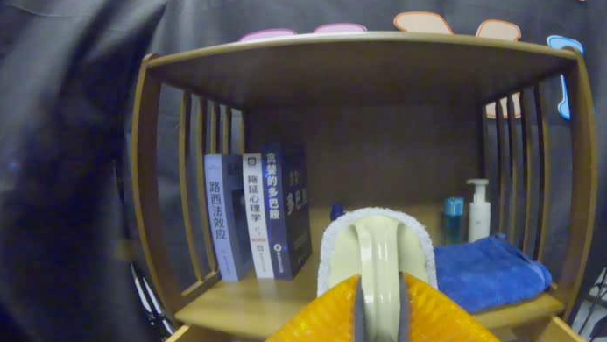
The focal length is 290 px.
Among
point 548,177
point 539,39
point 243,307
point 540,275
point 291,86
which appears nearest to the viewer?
point 540,275

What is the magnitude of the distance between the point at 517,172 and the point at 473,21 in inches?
19.06

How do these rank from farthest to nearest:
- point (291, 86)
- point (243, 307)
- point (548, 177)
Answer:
point (291, 86)
point (243, 307)
point (548, 177)

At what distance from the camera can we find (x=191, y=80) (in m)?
0.382

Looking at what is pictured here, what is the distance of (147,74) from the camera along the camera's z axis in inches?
12.20

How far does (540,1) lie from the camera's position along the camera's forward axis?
492 millimetres

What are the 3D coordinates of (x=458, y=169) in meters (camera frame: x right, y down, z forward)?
(0.335, -0.003, 0.560)

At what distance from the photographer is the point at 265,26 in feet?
2.122

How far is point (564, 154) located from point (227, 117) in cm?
83.0

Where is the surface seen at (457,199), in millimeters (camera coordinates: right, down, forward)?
(290, 65, 487)

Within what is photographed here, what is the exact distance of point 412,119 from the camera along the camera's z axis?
579 mm

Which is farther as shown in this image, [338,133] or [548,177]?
[338,133]

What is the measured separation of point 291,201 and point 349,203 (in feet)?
0.534

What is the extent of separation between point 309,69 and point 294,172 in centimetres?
23.8

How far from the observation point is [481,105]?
51.5 centimetres

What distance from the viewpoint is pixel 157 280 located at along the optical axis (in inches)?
12.09

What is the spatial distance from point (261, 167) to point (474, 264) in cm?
37.5

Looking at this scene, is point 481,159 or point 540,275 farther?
point 481,159

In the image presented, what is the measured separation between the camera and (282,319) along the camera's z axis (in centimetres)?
34.2

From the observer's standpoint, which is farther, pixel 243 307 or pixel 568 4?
pixel 568 4

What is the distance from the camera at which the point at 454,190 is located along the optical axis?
564mm

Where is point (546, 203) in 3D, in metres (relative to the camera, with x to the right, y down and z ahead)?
(0.336, 0.057, 0.296)

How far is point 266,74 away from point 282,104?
21.1 centimetres
